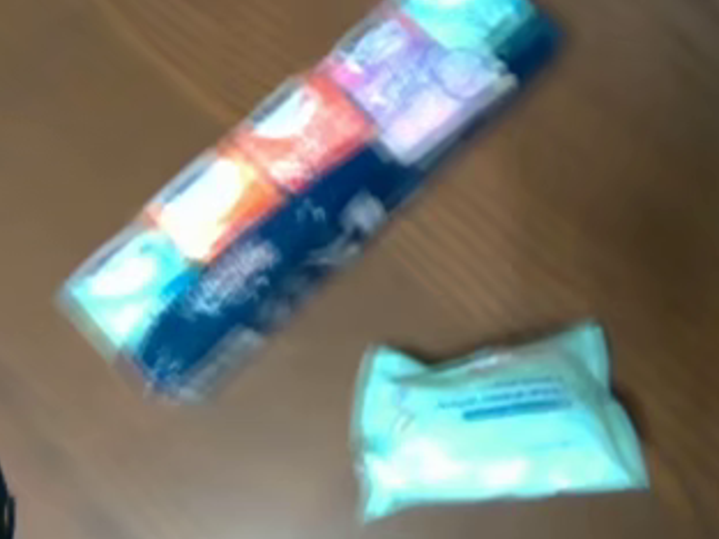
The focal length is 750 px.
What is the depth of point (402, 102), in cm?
37.1
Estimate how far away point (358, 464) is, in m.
0.38
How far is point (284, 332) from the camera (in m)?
0.40
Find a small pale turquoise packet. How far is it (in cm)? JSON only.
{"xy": [498, 424], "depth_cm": 34.2}
